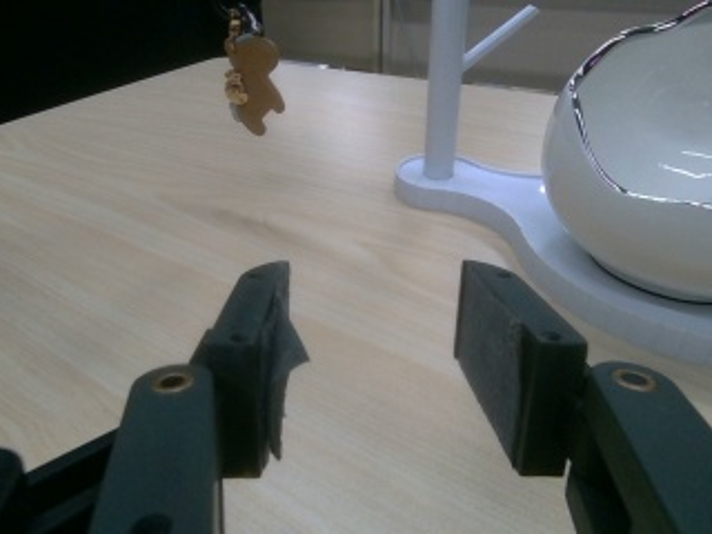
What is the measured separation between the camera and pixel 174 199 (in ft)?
1.10

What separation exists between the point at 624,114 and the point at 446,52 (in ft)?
0.33

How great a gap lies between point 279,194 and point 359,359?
166 mm

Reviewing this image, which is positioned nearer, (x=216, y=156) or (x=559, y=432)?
(x=559, y=432)

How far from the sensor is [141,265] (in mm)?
273

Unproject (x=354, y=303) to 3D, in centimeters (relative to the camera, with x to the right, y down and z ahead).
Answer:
(-0.1, 1.8, 24.3)

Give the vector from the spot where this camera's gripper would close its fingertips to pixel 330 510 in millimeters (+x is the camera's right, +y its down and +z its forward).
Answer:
(-11, 74, 46)

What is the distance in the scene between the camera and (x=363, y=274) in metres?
0.26

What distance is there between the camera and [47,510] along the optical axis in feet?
0.19

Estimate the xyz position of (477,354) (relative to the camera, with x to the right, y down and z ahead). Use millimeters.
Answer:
(23, 17, 94)

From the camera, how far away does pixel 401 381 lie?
202 millimetres

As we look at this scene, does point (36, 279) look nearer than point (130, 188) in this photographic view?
Yes

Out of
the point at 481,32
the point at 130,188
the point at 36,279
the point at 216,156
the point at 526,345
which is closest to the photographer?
the point at 526,345

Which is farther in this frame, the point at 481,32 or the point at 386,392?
the point at 481,32

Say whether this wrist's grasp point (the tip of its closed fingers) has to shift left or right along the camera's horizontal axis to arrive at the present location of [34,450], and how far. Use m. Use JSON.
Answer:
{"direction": "left", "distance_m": 0.125}

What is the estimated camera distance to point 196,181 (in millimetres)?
360

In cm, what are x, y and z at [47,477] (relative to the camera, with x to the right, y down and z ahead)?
(-3.9, 2.7, 5.9)

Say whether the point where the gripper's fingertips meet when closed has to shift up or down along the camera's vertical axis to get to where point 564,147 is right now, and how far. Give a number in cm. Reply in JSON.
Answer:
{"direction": "up", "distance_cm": 5.7}

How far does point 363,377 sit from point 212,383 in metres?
0.14

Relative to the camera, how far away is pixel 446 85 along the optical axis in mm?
289

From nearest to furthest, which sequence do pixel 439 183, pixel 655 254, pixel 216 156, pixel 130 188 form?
pixel 655 254 < pixel 439 183 < pixel 130 188 < pixel 216 156

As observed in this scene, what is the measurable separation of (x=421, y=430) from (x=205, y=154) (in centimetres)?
30.9

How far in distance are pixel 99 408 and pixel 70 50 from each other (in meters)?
0.93

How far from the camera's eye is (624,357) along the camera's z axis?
21.1 cm

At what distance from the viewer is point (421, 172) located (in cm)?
33.2

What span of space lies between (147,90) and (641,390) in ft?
2.01

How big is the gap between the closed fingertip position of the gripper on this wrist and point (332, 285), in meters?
0.14
